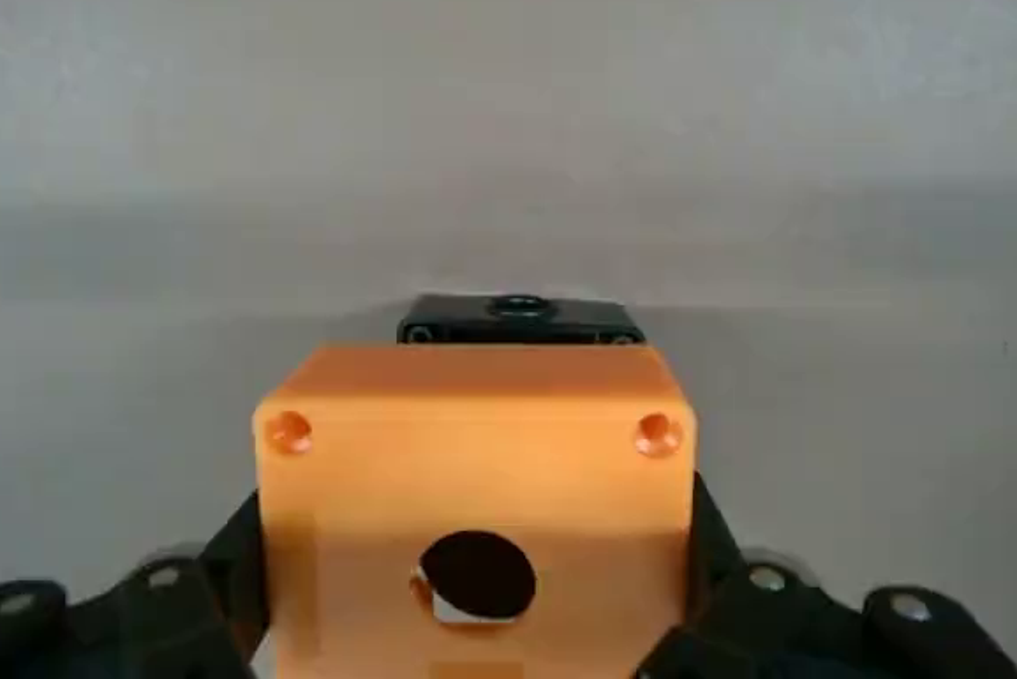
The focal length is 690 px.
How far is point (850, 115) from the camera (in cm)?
21.5
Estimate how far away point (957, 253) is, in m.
0.222
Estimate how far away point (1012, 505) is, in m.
0.237
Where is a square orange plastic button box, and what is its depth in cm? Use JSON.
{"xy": [478, 507], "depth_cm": 11.7}
